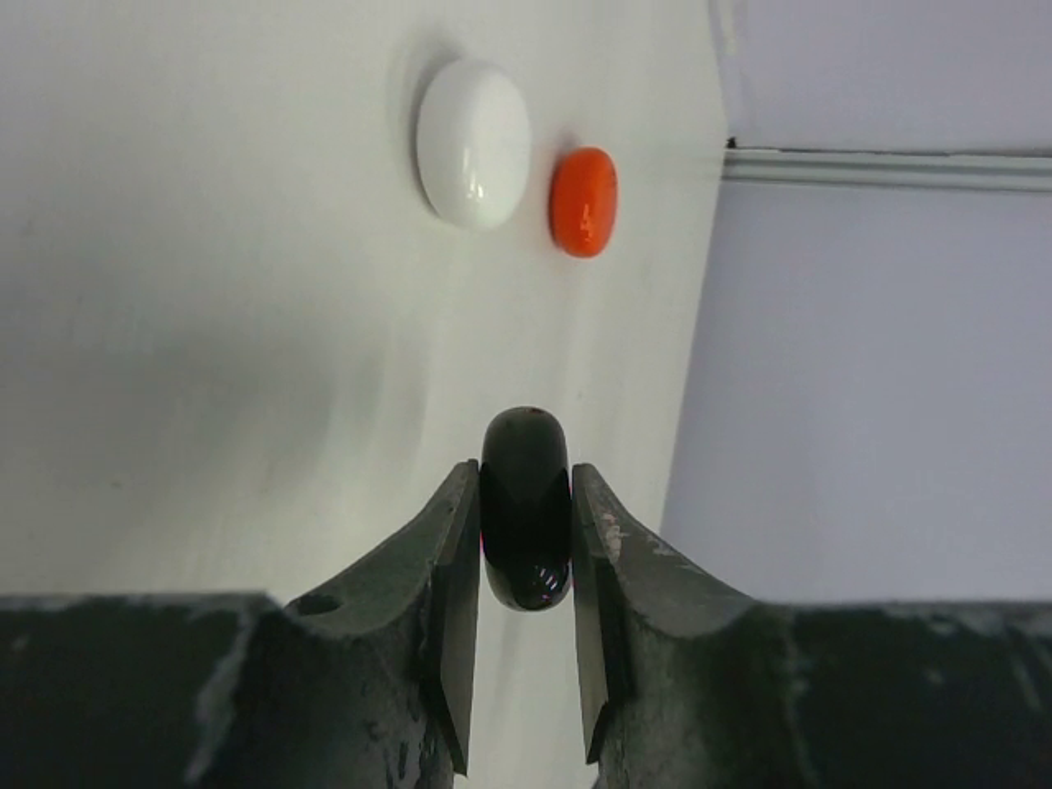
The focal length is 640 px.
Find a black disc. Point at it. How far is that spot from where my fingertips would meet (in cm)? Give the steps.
Where the fingertips would meet: pixel (525, 476), depth ≈ 14.9 cm
Black disc: pixel (526, 535), depth ≈ 14.1 cm
Forward = object depth − fingertip depth = 14.1 − 14.9 = -0.8 cm
Right of the fingertips ≈ 0.0 cm
Down from the fingertips ≈ 1.2 cm
Straight-line distance = √(forward² + right² + down²) = √((-0.8)² + 0.0² + 1.2²) = 1.4 cm
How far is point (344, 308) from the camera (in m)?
0.167
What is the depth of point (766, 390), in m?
0.765
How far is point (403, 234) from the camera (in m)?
0.185
